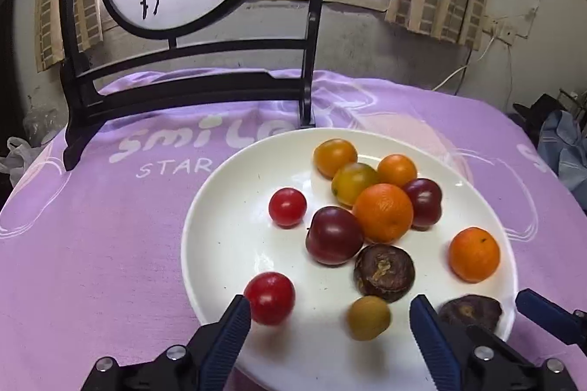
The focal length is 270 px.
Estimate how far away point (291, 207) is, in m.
0.197
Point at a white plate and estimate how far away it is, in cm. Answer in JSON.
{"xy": [305, 360], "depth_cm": 14.6}
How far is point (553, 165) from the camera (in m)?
0.701
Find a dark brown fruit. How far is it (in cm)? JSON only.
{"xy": [385, 274], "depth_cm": 17.0}
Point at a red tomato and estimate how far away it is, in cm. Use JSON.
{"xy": [269, 294], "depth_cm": 14.6}
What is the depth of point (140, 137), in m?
0.267
